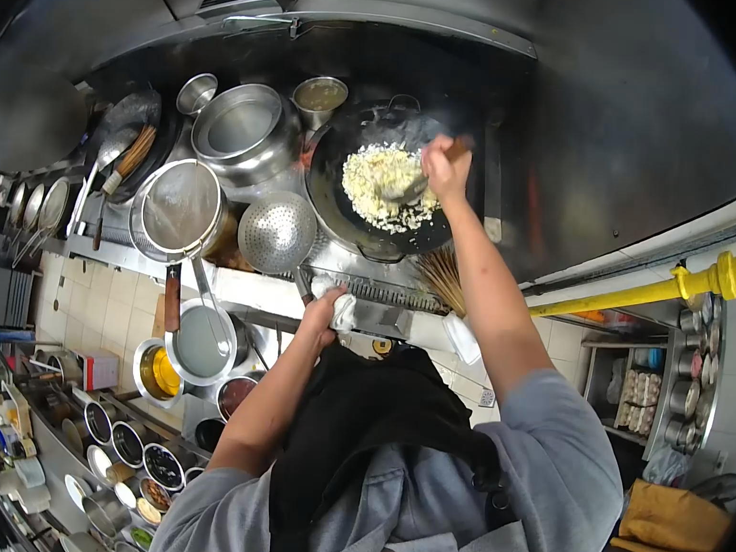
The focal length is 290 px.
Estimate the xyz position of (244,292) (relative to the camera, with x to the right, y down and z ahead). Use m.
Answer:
(-0.328, 0.044, 0.736)

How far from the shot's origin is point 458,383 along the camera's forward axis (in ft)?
4.732

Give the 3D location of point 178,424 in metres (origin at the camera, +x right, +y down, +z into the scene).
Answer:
(-1.053, 0.833, 1.236)

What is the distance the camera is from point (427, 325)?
0.737 metres

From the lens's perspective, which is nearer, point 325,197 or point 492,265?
point 492,265

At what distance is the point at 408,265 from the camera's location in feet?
2.747

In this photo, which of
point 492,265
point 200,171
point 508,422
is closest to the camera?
point 508,422

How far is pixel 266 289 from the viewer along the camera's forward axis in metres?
0.744

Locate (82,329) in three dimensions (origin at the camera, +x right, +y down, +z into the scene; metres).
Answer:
(-2.136, 0.367, 1.382)

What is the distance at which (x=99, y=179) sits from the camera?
670 millimetres

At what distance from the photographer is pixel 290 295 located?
29.39 inches

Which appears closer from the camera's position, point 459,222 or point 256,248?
point 459,222

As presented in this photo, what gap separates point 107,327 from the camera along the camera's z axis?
1389 mm

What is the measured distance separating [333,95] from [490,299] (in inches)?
30.75

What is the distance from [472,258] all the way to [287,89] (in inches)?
33.21

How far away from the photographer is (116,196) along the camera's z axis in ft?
2.446

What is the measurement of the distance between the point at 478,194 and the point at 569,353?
1294mm

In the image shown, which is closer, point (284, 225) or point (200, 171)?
point (200, 171)

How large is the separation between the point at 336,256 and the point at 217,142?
0.570 meters

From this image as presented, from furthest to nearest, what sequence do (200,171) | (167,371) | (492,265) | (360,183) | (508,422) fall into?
(167,371), (360,183), (200,171), (492,265), (508,422)

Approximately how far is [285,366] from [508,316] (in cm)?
36.7

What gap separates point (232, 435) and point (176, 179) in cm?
63.2

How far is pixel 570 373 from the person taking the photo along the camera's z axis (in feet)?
4.565
